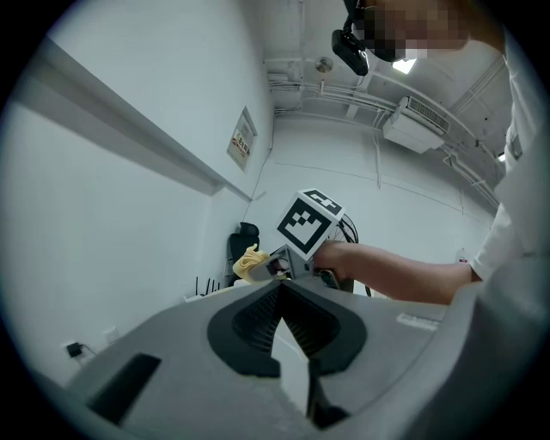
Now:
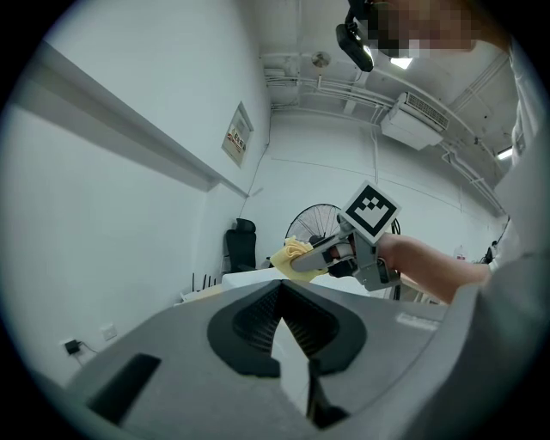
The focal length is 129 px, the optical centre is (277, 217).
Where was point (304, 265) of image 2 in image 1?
moved
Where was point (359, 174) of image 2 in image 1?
[362, 178]
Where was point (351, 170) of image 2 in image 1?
[354, 174]
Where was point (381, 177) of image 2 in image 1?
[384, 181]
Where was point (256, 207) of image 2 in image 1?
[259, 211]
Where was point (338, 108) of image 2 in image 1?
[340, 113]
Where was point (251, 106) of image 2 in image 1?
[255, 110]
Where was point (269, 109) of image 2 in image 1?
[272, 114]
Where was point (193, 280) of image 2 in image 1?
[197, 284]
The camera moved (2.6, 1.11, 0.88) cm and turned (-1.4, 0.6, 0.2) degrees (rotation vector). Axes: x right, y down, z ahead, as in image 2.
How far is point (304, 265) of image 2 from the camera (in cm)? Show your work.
Match in image 1: it moved, so can't triangulate
Estimated depth ≈ 21.0 cm
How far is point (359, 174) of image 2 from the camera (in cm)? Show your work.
Match in image 1: (362, 178)
Lens distortion: too large to triangulate
Estimated depth ≈ 164.0 cm
